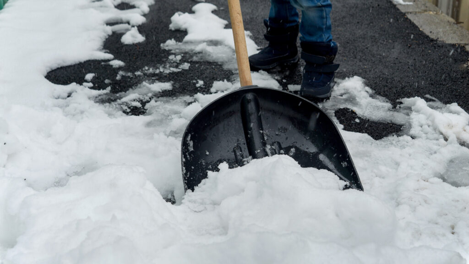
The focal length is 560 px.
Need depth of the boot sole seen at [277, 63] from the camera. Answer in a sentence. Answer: The z-distance from the camera to the boot sole seen at [277, 63] is 238.4 centimeters.
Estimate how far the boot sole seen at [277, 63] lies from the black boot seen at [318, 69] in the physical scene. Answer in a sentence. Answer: The real-world distance between the black boot seen at [318, 69] and the boot sole seen at [277, 63] is approximately 28.0 centimeters.
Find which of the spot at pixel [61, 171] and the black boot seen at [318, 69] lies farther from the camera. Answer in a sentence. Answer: When the spot at pixel [61, 171] and the black boot seen at [318, 69] are compared by camera distance, the farther is the black boot seen at [318, 69].
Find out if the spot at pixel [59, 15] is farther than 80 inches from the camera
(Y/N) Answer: Y.
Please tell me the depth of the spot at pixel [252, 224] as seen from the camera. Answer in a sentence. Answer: The spot at pixel [252, 224] has a depth from the camera of 144.3 centimeters.
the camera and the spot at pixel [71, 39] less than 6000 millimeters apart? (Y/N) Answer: Y.
